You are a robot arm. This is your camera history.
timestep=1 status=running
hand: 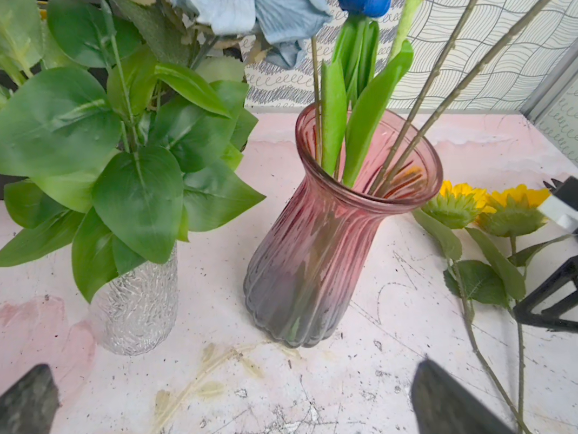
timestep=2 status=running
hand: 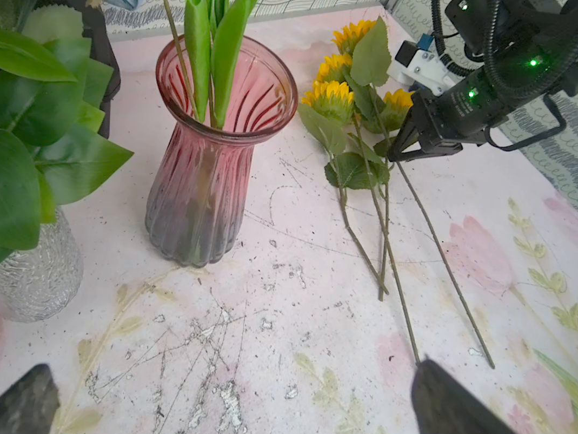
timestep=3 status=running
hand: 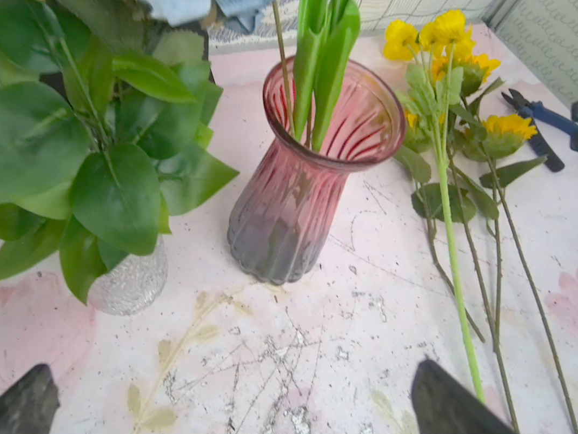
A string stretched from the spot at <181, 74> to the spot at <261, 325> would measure 26.9cm.
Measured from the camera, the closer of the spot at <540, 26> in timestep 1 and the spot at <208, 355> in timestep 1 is the spot at <208, 355> in timestep 1.
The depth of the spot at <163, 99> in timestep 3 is 18.1cm.
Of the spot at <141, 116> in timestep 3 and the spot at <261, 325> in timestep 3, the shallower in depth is the spot at <141, 116> in timestep 3.
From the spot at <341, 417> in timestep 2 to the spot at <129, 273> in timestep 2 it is 24.9cm.
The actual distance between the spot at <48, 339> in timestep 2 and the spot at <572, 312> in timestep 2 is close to 63.5cm.
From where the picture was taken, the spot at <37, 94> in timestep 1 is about 13.4cm away.
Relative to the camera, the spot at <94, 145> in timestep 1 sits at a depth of 14.7cm.
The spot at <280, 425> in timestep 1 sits 34.1cm from the camera.
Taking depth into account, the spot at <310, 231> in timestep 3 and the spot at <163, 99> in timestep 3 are 18.2cm apart.
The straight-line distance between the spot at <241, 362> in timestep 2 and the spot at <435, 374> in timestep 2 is 30.3cm.
